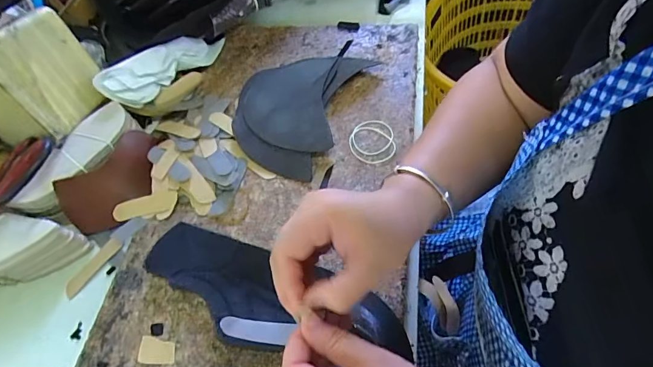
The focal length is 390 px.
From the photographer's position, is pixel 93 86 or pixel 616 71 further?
pixel 93 86

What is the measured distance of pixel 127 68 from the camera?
0.50 m

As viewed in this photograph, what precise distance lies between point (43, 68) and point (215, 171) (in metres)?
0.23

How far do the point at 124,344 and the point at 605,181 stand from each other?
0.40 m

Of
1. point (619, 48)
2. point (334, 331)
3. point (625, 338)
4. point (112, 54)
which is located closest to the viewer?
point (625, 338)

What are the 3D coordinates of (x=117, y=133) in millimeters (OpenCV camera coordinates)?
(-252, -60, 478)

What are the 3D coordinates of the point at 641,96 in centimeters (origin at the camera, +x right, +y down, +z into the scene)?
(15.0, -4.1, 18.5)

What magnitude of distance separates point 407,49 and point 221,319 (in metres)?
0.42

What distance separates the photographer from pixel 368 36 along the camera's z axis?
566 millimetres

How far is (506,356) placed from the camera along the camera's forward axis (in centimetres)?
22.5

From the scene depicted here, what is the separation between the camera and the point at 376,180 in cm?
42.8

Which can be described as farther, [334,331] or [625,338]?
[334,331]

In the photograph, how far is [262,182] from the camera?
44.6cm

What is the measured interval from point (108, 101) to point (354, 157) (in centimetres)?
32.1

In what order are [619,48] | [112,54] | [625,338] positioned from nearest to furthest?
[625,338] < [619,48] < [112,54]

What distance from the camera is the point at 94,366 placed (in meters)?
0.35

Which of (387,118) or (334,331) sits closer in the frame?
(334,331)

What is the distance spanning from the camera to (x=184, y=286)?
0.37m

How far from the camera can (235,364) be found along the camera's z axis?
33.9cm

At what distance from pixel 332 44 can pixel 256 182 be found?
0.24 m

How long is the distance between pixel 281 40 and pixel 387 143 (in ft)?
0.80

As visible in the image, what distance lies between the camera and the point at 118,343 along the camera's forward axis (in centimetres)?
36.4

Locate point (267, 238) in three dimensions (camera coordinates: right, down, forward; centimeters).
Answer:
(-6.1, 5.7, 40.5)
